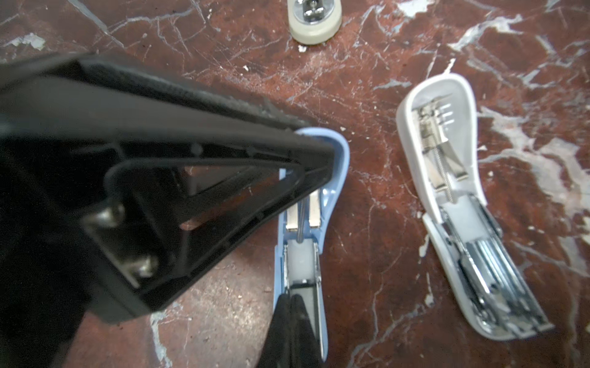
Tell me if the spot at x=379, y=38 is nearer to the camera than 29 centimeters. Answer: Yes.
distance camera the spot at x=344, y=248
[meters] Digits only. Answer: 0.116
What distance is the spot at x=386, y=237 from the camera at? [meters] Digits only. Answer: 0.114
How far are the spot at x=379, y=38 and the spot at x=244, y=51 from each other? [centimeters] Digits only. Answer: 9.5
